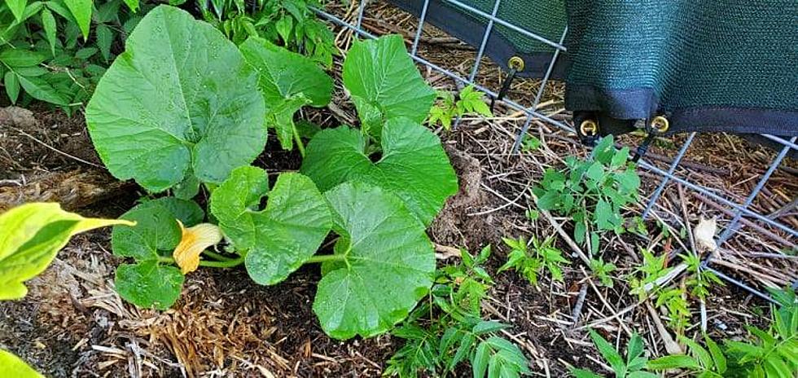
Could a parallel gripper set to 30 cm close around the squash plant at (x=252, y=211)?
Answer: No.
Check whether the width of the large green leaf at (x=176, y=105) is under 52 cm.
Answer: Yes.
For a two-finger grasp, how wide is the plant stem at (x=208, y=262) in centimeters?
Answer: 1 cm.
